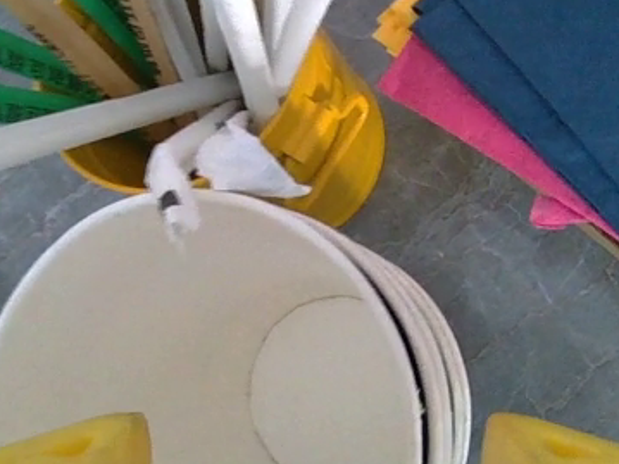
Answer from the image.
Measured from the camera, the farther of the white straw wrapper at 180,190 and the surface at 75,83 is the surface at 75,83.
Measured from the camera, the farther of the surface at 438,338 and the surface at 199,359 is the surface at 199,359.
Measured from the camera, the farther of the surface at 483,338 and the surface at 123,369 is the surface at 483,338.
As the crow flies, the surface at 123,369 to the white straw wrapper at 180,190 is 72 mm.
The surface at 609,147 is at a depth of 207 mm.
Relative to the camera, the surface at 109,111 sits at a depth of 205 mm.
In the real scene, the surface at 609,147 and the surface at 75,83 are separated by 173 mm, point to point.
